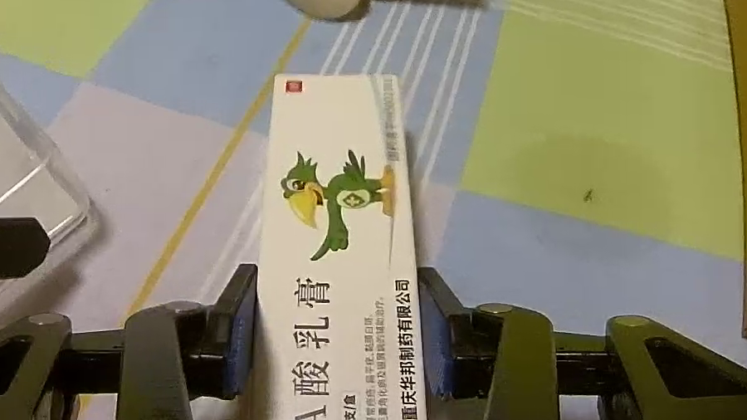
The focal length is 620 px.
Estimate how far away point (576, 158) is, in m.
0.205
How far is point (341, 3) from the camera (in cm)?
24.7
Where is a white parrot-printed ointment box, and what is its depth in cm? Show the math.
Position in the image: (339, 256)
Opposite edges: (258, 263), (416, 263)
Size in pixels = 416 - 258 = 158 px
Physical size: about 3.5 cm
Distance = focal length * physical size / size in pixels = 620 * 3.5 / 158 = 13.7 cm
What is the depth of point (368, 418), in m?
0.113
